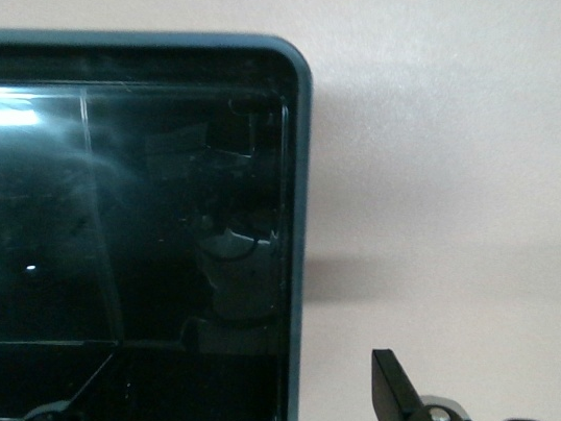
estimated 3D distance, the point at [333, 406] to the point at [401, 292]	9 cm
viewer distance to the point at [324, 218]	23 cm
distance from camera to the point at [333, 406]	27 cm
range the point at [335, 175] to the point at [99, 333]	18 cm
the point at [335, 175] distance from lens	23 cm
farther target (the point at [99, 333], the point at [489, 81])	the point at [99, 333]
